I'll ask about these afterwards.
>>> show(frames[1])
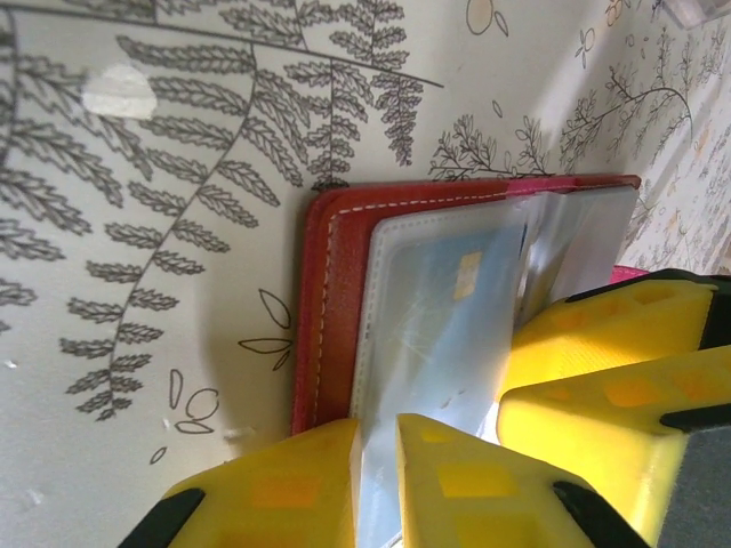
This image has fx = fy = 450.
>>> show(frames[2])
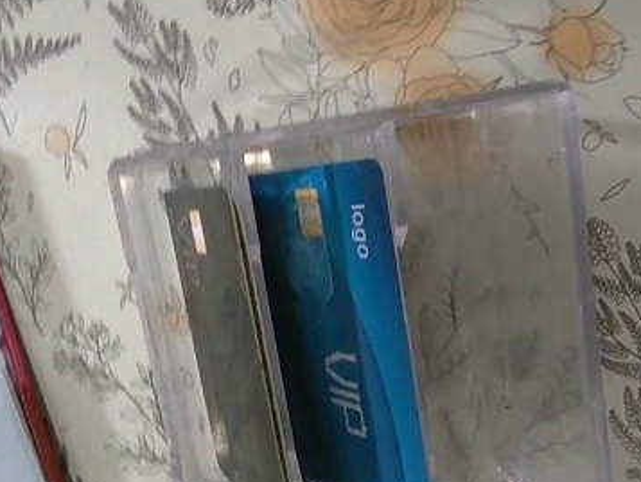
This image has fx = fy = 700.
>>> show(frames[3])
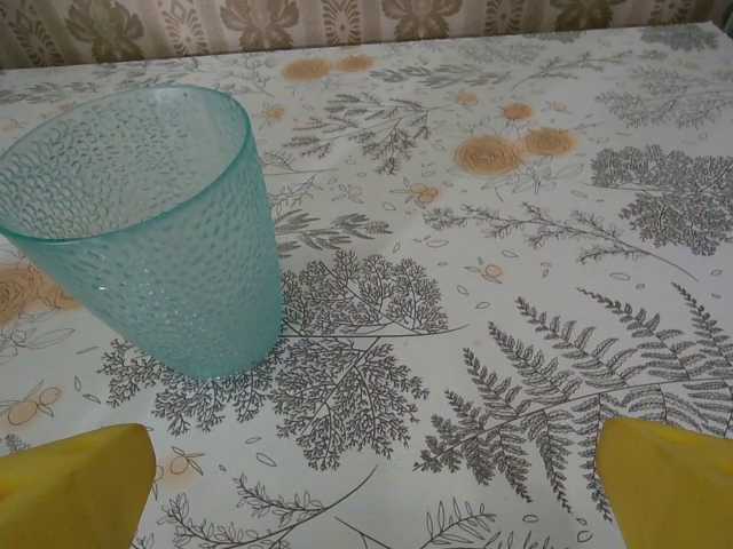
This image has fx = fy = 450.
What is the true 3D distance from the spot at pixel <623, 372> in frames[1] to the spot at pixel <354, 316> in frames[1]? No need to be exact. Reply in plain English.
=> Close to 6 centimeters.
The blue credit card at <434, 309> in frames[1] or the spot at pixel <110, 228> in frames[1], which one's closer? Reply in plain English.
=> The spot at pixel <110, 228> in frames[1] is in front.
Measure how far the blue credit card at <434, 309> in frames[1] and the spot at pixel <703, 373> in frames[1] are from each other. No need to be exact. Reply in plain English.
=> I get 6 centimeters.
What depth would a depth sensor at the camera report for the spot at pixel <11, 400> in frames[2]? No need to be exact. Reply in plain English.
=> It's roughly 22 centimeters from the lens.
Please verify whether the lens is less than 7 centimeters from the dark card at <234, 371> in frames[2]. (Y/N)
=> N
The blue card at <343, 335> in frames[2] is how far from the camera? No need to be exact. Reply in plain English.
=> That's 15 centimeters.
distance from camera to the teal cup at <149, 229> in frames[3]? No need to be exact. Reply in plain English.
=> Approximately 11 centimeters.
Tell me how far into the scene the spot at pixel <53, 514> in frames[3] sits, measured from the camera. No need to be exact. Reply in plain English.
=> The depth is 7 centimeters.
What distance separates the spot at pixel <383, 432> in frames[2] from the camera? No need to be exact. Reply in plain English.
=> 15 centimeters, roughly.
